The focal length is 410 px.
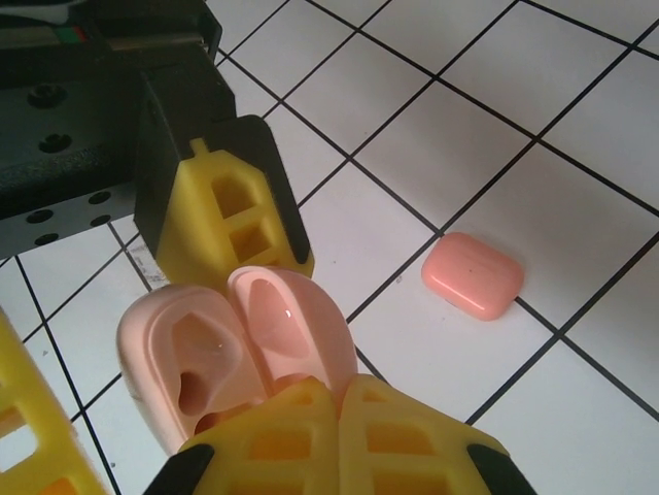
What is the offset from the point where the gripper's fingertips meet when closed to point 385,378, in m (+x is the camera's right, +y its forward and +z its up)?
(0.035, 0.176, -0.050)

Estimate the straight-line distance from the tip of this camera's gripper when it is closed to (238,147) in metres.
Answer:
0.06

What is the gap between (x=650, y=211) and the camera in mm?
257

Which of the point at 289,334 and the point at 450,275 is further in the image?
the point at 450,275

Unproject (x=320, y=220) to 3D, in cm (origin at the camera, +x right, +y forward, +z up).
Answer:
(-0.7, 32.5, 2.5)

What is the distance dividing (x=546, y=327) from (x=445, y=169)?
0.433 feet

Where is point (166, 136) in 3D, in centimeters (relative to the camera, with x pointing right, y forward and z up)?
(-3.6, 8.9, 2.5)

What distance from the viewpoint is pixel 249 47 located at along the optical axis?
421 millimetres

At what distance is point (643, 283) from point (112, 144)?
288 millimetres

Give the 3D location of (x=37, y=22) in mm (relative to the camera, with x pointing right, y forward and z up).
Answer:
(-58, 81, 46)

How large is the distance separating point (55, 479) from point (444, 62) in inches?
14.48

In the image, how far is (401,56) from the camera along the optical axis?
0.36 meters

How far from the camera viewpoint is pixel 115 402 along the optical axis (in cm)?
32.2

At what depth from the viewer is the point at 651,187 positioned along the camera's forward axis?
26.2cm

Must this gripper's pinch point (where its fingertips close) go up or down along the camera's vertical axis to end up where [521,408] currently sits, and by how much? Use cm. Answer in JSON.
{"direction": "down", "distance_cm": 5.9}

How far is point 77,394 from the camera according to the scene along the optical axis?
335mm

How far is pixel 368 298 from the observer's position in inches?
11.47

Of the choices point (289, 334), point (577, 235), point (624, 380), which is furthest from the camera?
point (577, 235)

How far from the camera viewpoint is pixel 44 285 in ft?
1.28

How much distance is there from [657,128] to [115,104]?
1.085 ft

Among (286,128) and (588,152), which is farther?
(286,128)

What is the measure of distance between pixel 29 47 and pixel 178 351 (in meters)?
0.06

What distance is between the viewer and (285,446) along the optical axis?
0.07 metres

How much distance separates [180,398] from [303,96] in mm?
341

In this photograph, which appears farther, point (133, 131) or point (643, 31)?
point (643, 31)

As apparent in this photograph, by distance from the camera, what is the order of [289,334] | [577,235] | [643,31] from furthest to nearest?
[643,31], [577,235], [289,334]

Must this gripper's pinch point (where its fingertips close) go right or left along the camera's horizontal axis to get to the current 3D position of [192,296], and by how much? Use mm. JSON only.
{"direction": "left", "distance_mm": 30}
